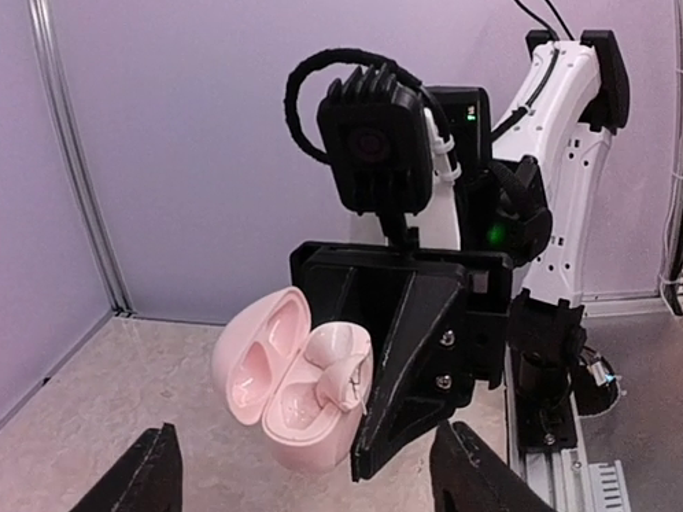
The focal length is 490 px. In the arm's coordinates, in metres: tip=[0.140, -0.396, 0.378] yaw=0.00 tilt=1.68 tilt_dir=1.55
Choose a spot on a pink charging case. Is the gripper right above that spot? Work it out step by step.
Pink charging case: at (299, 380)
Spot straight below the gripper: below the image
Offset right in the image: about -0.003 m
Offset up in the image: about 0.038 m
Image right, in the arm's axes = (cos(yaw), sin(yaw)) = (cos(0.00), sin(0.00)) = (1.000, 0.000)
Image up, in the arm's axes = (-sin(yaw), cos(yaw)) = (0.000, 1.000)
Move = offset right * image right + offset up * image up = -0.003 * (1.000, 0.000) + 0.038 * (0.000, 1.000) = (-0.003, 0.038) m
Target = tip + move = (0.140, -0.396) + (-0.003, 0.038) = (0.137, -0.358) m
Length of the move = sqrt((-0.003)^2 + 0.038^2) = 0.038 m
Lined up (within 0.02 m)? 0.038 >= 0.02, so no
